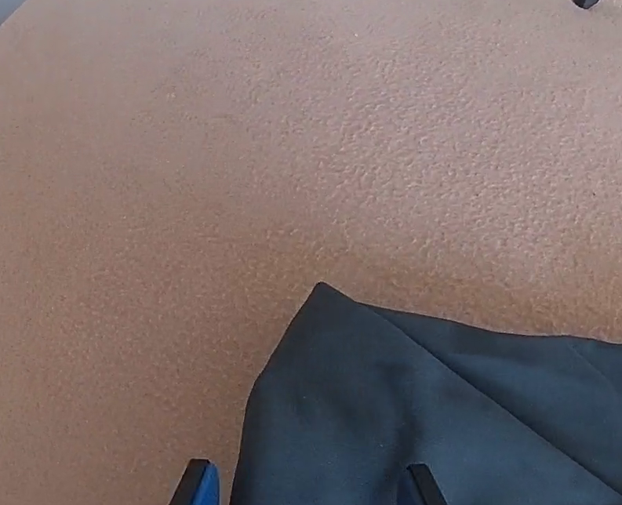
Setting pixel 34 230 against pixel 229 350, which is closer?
pixel 229 350

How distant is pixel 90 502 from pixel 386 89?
0.223 m

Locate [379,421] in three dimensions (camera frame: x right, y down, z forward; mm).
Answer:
(20, 49, 135)

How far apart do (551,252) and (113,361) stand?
7.08 inches

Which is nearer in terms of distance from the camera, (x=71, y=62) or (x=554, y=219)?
(x=554, y=219)

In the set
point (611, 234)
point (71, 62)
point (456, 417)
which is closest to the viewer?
point (456, 417)

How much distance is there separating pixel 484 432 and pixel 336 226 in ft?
0.318

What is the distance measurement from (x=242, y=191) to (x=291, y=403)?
0.101 meters

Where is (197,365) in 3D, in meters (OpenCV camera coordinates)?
(-0.043, 0.042, 0.174)

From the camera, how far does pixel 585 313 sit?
160 millimetres

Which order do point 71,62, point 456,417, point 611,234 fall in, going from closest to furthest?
point 456,417 → point 611,234 → point 71,62

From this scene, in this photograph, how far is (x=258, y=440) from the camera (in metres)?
0.135

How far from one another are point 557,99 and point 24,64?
361mm

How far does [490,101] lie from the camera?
0.213 m

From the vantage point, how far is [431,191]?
19.3cm

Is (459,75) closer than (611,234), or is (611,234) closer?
(611,234)

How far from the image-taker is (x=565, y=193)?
18.5 centimetres

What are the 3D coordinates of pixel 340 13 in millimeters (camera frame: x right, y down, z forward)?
(17, -141, 260)

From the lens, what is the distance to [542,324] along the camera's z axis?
16.1 centimetres

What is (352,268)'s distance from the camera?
18.2cm

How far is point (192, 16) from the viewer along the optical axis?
28.5 cm

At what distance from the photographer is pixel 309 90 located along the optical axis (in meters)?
0.231

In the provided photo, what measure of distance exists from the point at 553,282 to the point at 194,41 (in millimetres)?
236
